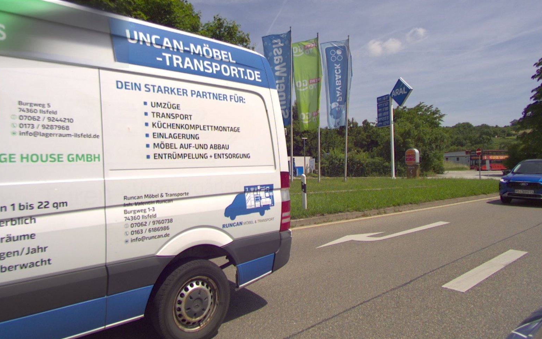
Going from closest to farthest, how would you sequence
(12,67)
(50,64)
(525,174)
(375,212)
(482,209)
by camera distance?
1. (12,67)
2. (50,64)
3. (375,212)
4. (482,209)
5. (525,174)

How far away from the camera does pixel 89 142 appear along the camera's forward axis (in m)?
2.30

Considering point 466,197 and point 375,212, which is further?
point 466,197

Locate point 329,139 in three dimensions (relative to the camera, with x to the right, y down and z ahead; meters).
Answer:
(7.36, -3.74, 45.18)

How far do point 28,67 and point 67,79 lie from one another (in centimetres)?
23

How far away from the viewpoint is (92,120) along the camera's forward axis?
229 centimetres

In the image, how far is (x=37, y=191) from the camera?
6.75ft

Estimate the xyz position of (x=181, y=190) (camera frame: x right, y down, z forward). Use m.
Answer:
(-0.72, 0.16, 2.73)

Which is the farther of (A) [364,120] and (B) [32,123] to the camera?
(A) [364,120]

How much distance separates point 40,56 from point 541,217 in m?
12.3

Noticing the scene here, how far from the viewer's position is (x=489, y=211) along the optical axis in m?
11.3

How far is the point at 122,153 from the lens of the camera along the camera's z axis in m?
2.43

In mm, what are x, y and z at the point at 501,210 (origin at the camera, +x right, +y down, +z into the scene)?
(7291, 1240, 11662)

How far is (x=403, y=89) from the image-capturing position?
2579 cm

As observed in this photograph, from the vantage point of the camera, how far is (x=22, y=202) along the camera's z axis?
6.54ft

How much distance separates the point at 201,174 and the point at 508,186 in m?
14.2

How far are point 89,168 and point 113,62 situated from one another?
78cm

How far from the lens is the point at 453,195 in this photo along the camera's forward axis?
14.2m

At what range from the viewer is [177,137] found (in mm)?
2753

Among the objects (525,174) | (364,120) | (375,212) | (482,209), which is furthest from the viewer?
(364,120)

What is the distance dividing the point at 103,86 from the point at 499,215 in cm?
1149

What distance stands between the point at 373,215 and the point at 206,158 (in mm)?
8207

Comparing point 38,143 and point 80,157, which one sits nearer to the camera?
point 38,143
